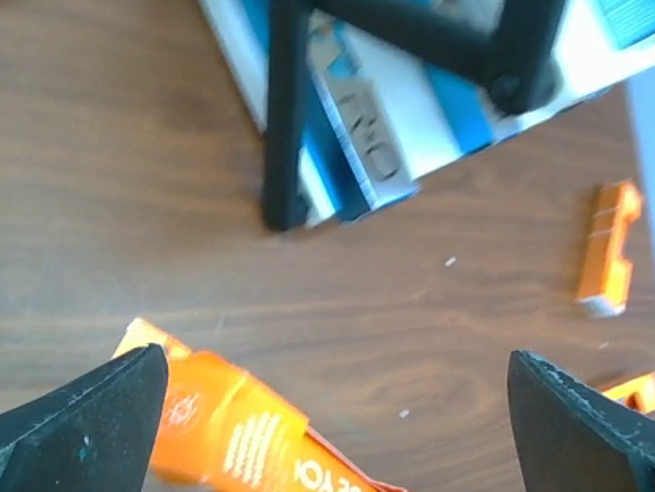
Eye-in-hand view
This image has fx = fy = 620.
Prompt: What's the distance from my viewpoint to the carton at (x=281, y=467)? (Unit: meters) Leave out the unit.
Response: 0.213

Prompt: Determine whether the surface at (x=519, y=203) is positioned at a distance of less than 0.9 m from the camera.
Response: yes

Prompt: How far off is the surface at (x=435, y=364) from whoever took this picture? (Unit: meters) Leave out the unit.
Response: 0.494

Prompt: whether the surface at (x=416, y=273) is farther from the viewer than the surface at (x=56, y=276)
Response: yes

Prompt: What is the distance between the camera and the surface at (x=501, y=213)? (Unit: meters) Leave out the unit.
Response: 0.586

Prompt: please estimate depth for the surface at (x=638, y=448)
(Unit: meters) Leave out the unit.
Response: 0.083

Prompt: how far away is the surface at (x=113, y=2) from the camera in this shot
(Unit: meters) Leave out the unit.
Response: 0.410

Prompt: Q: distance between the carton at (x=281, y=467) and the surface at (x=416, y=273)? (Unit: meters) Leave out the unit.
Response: 0.310

